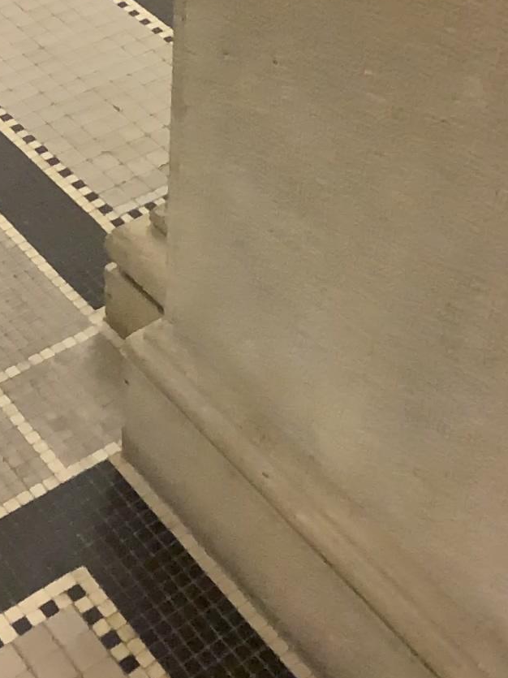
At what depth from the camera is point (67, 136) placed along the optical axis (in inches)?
89.7

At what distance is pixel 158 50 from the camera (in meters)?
2.54

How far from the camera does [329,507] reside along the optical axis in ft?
4.74

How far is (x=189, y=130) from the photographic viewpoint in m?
1.36

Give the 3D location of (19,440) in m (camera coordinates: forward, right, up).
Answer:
(1.80, -0.33, -0.14)

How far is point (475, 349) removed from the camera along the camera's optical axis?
115 centimetres

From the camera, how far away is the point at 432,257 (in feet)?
3.72

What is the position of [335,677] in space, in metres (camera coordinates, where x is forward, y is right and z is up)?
(1.54, 0.09, -0.38)

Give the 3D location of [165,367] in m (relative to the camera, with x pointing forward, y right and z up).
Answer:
(1.61, -0.11, -0.04)

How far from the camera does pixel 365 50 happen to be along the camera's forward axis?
108 cm

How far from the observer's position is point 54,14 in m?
2.58

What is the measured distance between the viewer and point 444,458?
4.12 ft
